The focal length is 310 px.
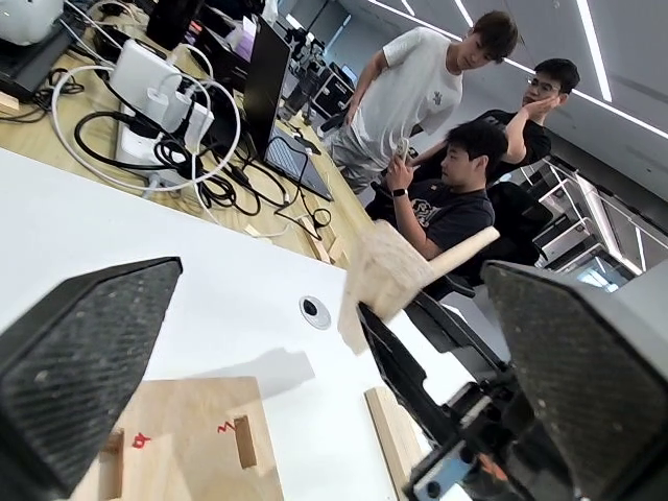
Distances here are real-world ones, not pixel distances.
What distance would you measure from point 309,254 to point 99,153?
1.133ft

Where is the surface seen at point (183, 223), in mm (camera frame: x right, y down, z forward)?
(-193, -47, 409)

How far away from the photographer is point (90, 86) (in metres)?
0.48

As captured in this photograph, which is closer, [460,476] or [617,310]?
[617,310]

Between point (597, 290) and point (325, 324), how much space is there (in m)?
0.42

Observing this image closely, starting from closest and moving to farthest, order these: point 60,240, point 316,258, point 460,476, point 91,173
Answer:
point 460,476
point 60,240
point 91,173
point 316,258

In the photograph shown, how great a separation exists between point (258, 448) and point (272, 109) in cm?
65.2

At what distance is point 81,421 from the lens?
0.06 metres

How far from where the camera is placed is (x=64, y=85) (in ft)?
1.43

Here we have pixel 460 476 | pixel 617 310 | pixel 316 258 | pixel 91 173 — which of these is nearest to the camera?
pixel 617 310

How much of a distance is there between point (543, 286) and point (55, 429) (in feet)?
0.30

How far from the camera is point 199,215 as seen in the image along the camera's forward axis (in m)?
0.46

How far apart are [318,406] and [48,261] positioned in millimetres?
287

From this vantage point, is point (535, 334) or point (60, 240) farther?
point (60, 240)

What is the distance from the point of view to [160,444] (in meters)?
0.21

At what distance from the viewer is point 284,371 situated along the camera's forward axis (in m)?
0.35

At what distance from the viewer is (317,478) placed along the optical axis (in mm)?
289

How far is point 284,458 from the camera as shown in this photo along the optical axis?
0.923 feet

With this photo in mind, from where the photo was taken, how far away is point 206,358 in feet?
0.98

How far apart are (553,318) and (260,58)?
2.829 feet

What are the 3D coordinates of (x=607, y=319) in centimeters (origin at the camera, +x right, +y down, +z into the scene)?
(4.6, 1.0, 5.3)

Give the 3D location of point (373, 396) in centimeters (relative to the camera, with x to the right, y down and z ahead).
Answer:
(5.1, 17.3, 40.2)

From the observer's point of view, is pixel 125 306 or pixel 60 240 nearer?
pixel 125 306
